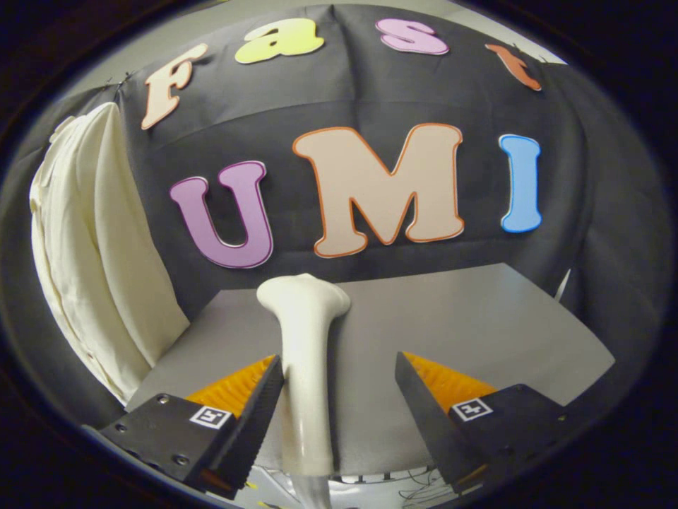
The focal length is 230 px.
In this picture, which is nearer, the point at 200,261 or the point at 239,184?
the point at 239,184

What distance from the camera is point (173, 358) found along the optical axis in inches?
8.66

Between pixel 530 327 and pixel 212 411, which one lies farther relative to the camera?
pixel 530 327

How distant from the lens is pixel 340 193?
1.450 feet

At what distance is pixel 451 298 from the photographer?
1.068ft

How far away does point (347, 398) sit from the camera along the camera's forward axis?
0.584 ft

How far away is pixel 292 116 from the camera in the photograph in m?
0.369

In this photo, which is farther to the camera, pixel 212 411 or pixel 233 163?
pixel 233 163

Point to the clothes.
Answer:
[96, 254]

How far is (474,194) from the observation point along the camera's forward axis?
42.3 centimetres

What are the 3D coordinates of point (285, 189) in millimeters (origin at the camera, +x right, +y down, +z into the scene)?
(-110, -154, 442)

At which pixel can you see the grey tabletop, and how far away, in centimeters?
(483, 318), 26.3 centimeters

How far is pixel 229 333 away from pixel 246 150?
1.318 feet

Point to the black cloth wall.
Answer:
(561, 176)

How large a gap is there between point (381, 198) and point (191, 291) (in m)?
0.629

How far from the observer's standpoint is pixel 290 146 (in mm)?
401

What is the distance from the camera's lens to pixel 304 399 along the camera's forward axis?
5.27 inches

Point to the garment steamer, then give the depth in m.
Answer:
(306, 367), 0.162 m

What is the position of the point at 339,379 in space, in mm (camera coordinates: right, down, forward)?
(0, 149, 204)

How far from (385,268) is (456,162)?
1.056ft

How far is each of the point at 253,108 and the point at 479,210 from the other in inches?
22.11
